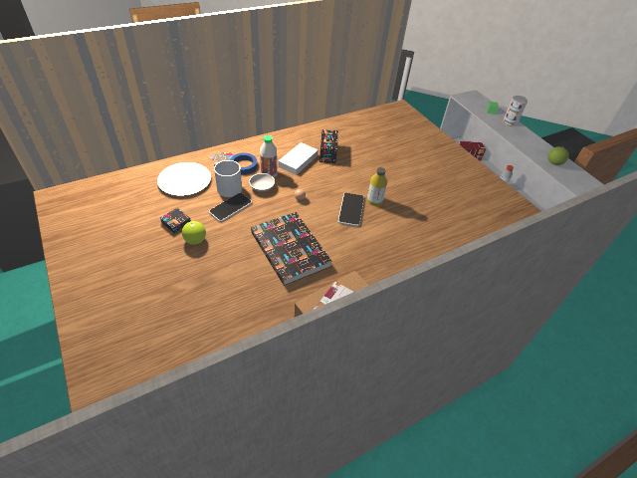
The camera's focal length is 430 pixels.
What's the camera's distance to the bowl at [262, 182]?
5.3 feet

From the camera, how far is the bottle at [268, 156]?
5.2 feet

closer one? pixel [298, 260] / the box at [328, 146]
Pixel [298, 260]

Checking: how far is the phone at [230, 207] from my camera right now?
5.0 feet

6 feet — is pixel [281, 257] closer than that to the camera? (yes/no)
Yes

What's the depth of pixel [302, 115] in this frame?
6.6 feet

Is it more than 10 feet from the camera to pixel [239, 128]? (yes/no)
No

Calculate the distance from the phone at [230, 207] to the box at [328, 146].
1.5 feet

